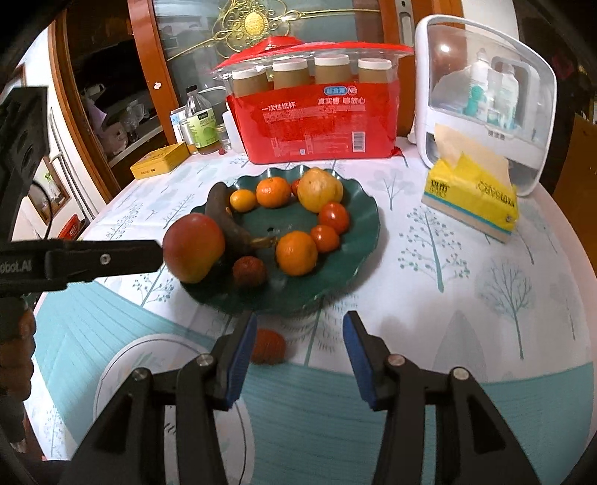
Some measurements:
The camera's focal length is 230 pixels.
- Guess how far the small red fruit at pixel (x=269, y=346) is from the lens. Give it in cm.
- 15.7 cm
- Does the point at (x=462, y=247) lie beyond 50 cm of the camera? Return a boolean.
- false
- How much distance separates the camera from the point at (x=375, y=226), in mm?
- 221 mm
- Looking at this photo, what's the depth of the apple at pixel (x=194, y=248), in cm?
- 18.7 cm
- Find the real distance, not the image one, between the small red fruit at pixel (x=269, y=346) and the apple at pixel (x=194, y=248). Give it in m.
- 0.106 m
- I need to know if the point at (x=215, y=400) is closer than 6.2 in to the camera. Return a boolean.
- true
